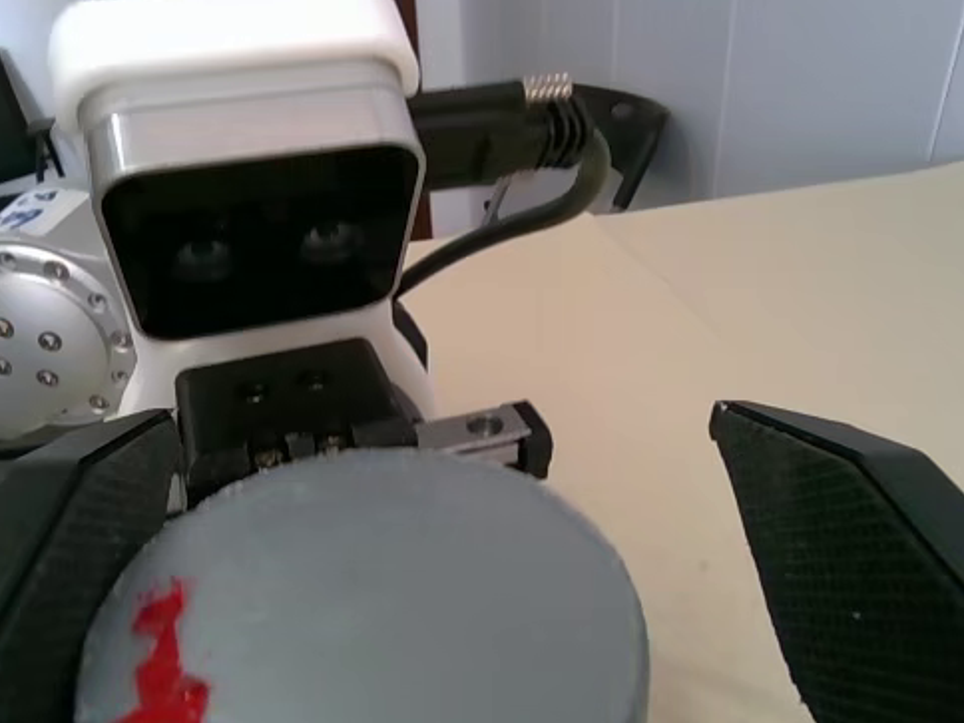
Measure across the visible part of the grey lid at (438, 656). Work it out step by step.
Real size: about 4.6 cm
Edge pixels: (84, 656), (646, 656)
Size in pixels = 646 - 84 = 562 px
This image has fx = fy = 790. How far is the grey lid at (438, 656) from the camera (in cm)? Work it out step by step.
Distance from the camera = focal length * real size / size in pixels = 790 * 4.6 / 562 = 6.5 cm
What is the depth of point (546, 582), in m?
0.07
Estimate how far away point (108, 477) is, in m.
0.08
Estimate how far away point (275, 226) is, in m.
0.11
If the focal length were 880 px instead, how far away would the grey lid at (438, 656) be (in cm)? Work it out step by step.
Distance from the camera = focal length * real size / size in pixels = 880 * 4.6 / 562 = 7.2 cm
